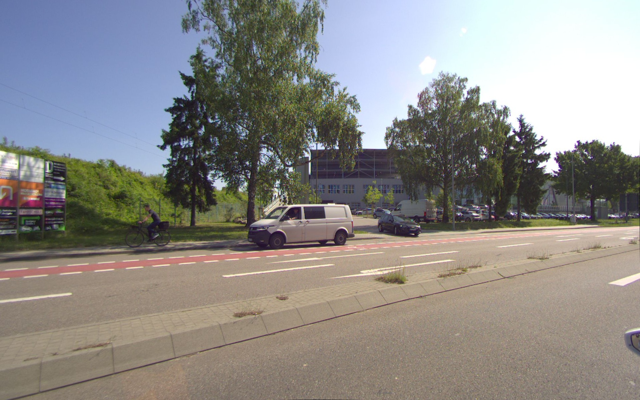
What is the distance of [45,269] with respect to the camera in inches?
342

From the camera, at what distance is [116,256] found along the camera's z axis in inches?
449

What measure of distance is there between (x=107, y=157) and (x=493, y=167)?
4076 cm

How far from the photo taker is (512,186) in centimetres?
3685

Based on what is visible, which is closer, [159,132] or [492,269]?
[492,269]

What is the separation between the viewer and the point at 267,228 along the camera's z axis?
14355mm

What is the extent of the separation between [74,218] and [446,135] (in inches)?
1194

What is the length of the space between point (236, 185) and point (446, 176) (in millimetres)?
19916

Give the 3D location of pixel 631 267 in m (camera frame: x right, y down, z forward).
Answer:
(7.79, 1.57, 8.28)

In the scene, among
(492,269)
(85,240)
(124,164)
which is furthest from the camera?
(124,164)

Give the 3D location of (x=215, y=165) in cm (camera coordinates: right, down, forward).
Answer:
(-739, -244, 2278)

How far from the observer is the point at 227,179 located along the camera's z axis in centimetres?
2605

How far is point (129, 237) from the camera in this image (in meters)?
16.3

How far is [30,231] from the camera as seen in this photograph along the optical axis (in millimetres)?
15818

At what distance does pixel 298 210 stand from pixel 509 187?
98.8ft

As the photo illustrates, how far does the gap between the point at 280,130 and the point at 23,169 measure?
12.1 metres

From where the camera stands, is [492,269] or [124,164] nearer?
[492,269]

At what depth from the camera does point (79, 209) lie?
23.6 metres

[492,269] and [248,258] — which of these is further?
[248,258]

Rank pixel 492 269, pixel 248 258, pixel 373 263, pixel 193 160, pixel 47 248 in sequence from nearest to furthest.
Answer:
pixel 492 269, pixel 373 263, pixel 248 258, pixel 47 248, pixel 193 160

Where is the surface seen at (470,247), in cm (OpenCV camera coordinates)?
(568, 168, 1262)

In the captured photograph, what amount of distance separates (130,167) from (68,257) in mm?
32709

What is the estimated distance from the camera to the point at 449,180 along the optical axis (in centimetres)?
3590
